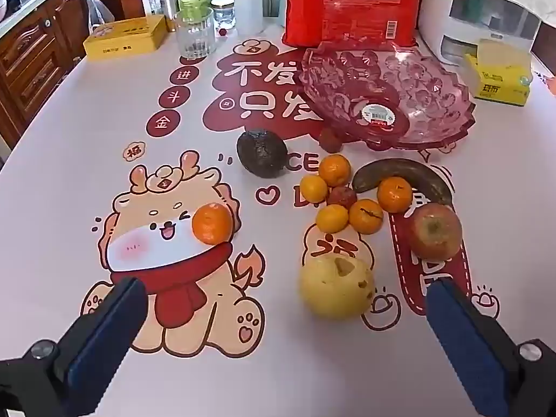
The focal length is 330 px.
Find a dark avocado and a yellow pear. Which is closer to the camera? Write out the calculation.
Dark avocado: at (261, 153), depth ≈ 38.9 cm
Yellow pear: at (335, 285), depth ≈ 27.8 cm
Depths: 27.8 < 38.9
Closer: yellow pear
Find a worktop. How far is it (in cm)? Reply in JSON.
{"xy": [32, 209], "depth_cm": 38.7}
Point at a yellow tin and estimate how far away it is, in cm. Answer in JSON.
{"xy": [125, 36], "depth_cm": 60.5}
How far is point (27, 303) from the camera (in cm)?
30.1
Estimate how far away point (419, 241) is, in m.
0.326
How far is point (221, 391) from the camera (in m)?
0.267
